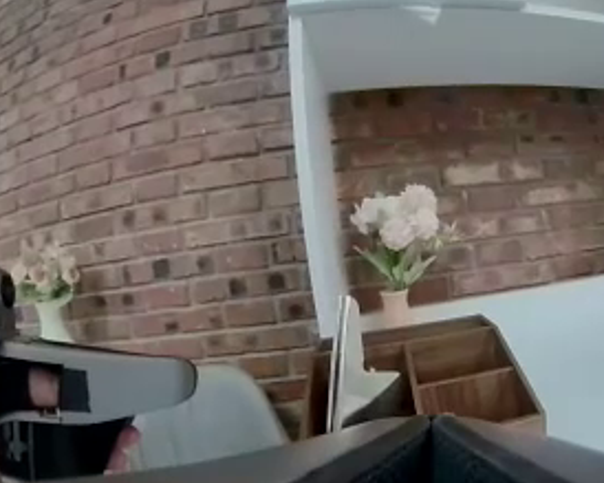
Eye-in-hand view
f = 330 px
| depth of pixel column 223, row 129 | 74.0 centimetres |
| nearer of the container at column 441, row 367 and pixel column 585, row 248 | the container at column 441, row 367 |
| estimated depth of pixel column 563, row 241 | 57.8 centimetres |
